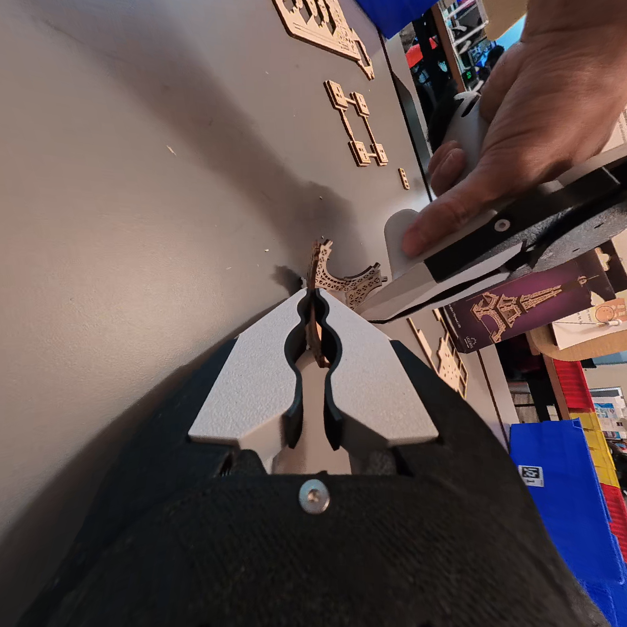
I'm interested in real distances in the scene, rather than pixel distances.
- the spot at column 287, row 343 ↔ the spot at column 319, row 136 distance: 8.4 inches
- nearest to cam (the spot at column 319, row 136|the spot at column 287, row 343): The spot at column 287, row 343
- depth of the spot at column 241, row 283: 5.4 inches
